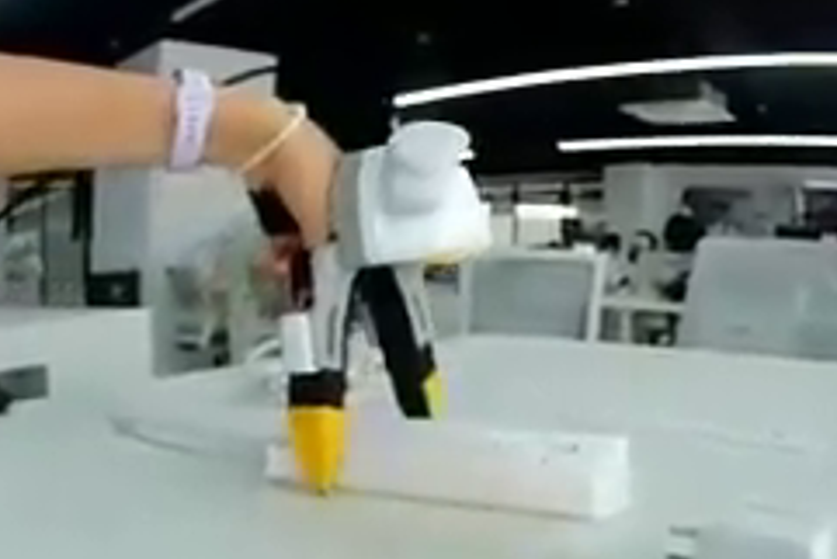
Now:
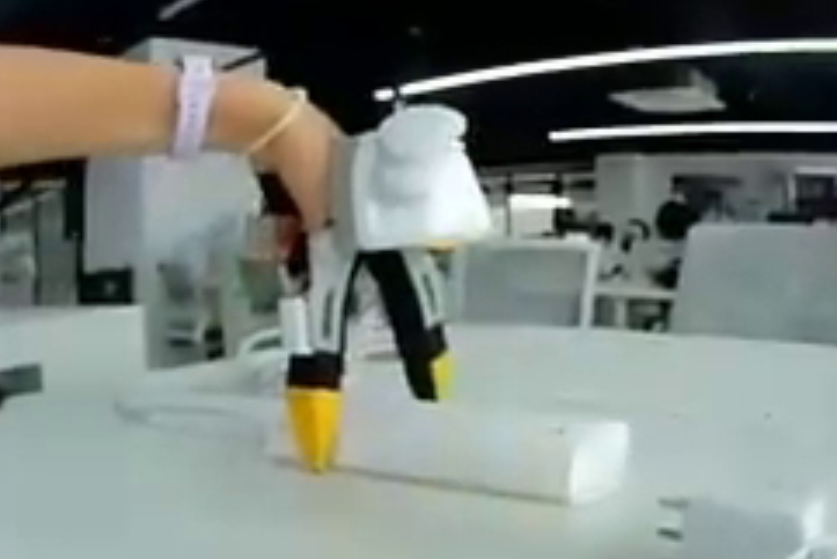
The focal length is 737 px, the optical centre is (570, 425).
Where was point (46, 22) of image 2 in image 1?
[56, 25]
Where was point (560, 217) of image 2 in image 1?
[567, 227]
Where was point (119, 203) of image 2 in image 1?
[127, 205]
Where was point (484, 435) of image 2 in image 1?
[488, 452]
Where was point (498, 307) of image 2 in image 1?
[504, 319]
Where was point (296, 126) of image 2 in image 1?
[294, 142]
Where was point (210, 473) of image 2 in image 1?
[217, 486]
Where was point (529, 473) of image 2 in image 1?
[536, 490]
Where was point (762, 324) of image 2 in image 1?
[769, 340]
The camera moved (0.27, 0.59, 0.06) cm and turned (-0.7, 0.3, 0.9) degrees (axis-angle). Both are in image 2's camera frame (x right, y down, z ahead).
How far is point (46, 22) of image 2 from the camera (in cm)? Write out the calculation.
In image 1: (56, 25)
Lens distortion: too large to triangulate
Estimated depth ≈ 335.9 cm
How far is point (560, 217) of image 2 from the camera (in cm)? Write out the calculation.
In image 1: (567, 227)
Lens distortion: small
Without the rotation = (567, 227) rotated by (0.7, -0.3, -0.9) degrees = (560, 217)
Disparity in x = 560 - 560 = 0 px, too small to triangulate
Estimated depth ≈ 497.8 cm
